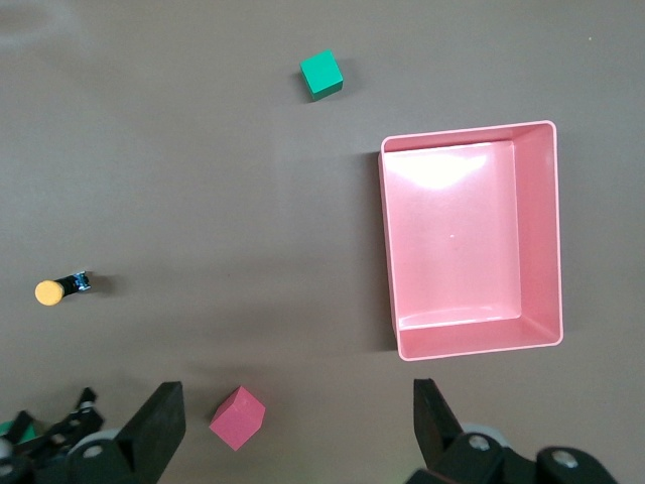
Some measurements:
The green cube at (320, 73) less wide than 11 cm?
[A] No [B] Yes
B
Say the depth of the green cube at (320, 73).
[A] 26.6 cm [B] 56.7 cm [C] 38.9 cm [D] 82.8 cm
B
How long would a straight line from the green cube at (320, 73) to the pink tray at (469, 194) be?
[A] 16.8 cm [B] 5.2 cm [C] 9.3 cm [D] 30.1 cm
D
